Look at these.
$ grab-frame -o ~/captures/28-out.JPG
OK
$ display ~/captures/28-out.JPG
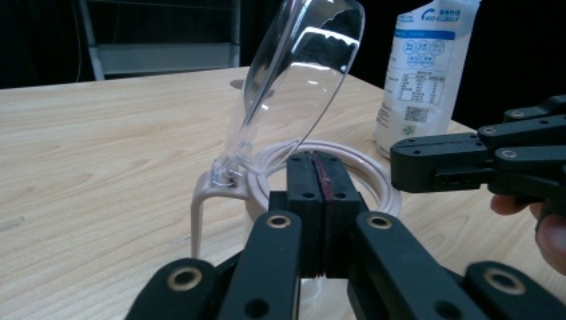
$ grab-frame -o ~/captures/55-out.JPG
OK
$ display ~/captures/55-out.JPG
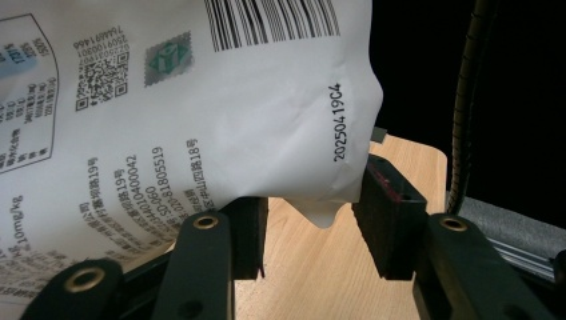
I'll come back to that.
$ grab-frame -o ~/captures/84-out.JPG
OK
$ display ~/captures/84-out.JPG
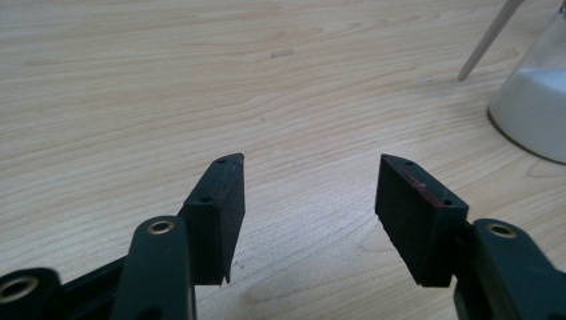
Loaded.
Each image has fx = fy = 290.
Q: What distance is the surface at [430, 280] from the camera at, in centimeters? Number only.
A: 7.6
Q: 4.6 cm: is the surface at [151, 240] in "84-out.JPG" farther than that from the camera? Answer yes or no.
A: Yes
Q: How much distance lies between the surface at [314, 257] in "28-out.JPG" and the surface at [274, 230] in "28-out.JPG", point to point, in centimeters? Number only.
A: 2.0
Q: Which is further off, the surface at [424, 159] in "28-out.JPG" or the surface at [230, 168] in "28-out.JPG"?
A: surface at [424, 159] in "28-out.JPG"
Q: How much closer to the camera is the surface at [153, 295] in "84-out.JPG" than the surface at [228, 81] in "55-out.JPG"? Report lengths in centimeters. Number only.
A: 2.9
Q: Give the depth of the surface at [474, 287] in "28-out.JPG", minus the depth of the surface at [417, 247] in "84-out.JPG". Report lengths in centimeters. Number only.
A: -2.5
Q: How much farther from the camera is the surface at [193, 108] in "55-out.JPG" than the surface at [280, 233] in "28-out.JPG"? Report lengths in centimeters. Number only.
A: 2.2
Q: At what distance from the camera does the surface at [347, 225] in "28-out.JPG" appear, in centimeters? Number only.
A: 8.1
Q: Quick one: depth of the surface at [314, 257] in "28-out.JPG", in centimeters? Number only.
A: 8.3
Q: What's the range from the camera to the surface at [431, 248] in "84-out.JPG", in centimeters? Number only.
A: 7.3
